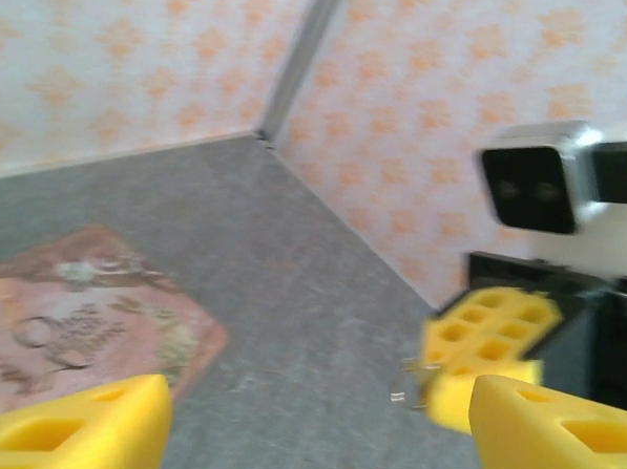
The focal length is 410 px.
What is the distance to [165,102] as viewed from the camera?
63.8cm

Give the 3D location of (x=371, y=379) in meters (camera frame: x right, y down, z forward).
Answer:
(0.074, 0.186, 0.526)

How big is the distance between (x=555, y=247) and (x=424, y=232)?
0.559 m

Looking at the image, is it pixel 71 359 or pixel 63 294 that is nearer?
pixel 71 359

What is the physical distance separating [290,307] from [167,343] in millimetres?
221

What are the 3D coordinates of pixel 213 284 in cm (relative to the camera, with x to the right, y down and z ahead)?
(-12.5, 6.4, 51.9)

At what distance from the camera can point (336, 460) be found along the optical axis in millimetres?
431

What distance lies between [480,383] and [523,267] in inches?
4.86

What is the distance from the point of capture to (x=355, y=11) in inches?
27.61

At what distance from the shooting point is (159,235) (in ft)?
1.754

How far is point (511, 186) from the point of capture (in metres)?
0.180

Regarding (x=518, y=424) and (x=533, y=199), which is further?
(x=533, y=199)

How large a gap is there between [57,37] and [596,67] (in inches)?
25.81

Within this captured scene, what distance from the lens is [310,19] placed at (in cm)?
72.7

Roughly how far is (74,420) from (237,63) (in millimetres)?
705

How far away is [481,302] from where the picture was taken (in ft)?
0.589

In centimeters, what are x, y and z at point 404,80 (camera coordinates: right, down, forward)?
(15.2, -25.6, 68.8)

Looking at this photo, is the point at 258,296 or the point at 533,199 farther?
the point at 258,296

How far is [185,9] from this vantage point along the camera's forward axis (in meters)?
0.551

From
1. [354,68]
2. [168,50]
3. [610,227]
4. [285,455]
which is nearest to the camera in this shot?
[610,227]

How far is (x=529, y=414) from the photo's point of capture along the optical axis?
70mm

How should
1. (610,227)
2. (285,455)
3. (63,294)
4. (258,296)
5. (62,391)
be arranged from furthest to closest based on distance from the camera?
(258,296) > (285,455) > (63,294) > (62,391) > (610,227)

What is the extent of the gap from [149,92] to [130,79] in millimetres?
41
